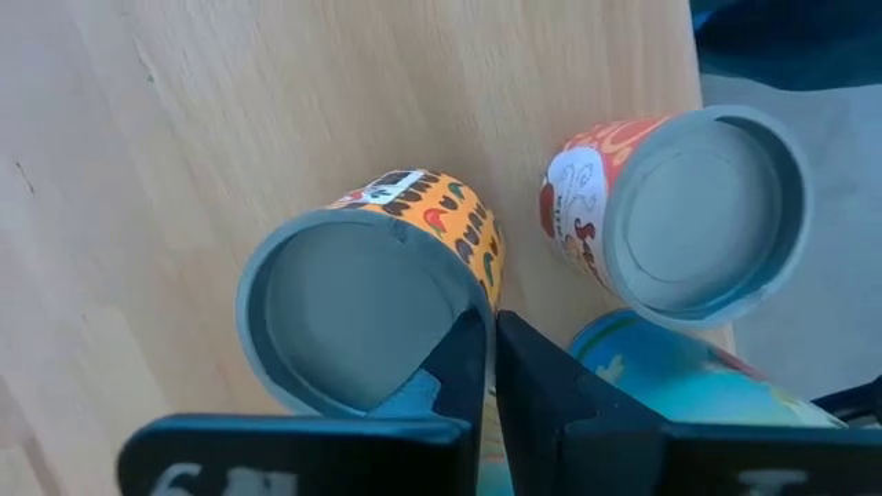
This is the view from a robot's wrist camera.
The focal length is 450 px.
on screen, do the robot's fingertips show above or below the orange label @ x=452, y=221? In the image, the robot's fingertips are below the orange label @ x=452, y=221.
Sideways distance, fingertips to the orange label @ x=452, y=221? Around 8mm left.
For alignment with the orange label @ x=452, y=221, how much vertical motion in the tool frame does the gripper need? Shift 24mm up to line up.
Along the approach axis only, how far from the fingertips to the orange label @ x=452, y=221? 13mm ahead.
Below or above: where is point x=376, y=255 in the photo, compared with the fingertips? Point x=376, y=255 appears above the fingertips in the photo.
